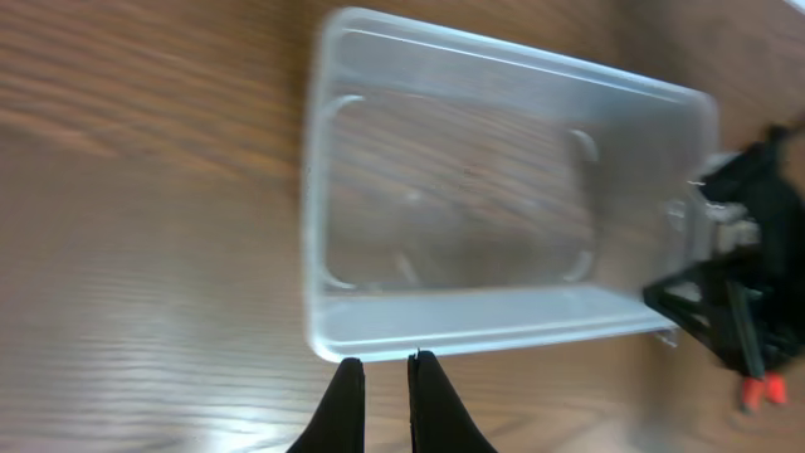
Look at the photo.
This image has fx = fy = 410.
What is the remaining forward travel for the fingers to reach the container @ (507,156)? Give it in m. Tell me briefly.
=> Roughly 0.287 m ahead of the tips.
Sideways move to line up with the container @ (507,156), please. Give it in m. Tell me briefly.
=> 0.091 m right.
